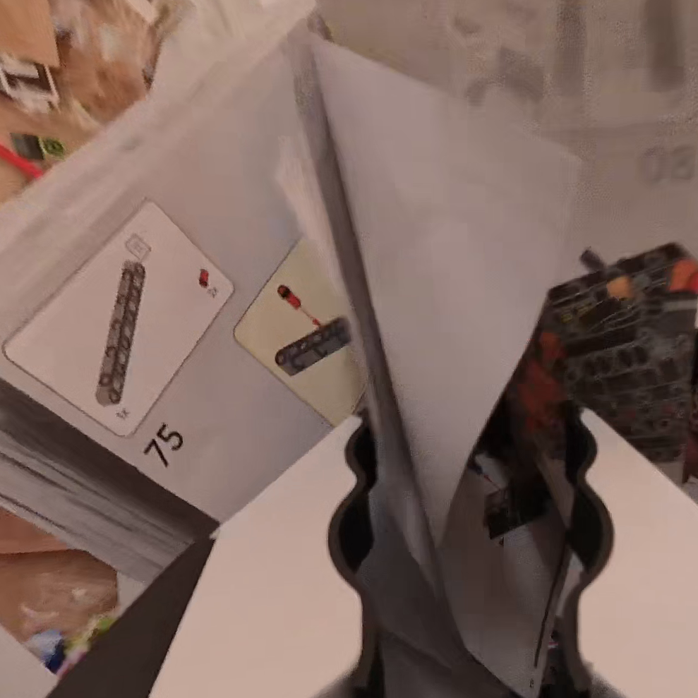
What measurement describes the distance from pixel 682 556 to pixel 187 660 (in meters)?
0.070

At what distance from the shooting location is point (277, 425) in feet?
0.538

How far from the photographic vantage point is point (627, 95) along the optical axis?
119 mm

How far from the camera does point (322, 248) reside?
0.165m

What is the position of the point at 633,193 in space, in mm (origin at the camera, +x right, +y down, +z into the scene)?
(62, -33, 122)

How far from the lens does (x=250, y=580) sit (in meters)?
0.083

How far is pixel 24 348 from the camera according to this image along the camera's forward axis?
13.6 cm

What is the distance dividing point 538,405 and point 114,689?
0.117 m

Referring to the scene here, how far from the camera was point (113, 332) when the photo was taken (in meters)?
0.146

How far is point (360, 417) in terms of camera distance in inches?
5.00

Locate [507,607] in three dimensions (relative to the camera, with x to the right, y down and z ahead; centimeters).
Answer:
(5.1, 8.4, 16.7)

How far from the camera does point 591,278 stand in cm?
13.0

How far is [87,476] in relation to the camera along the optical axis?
139 millimetres

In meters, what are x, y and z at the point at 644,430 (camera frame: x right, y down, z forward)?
(0.076, 0.020, 0.134)
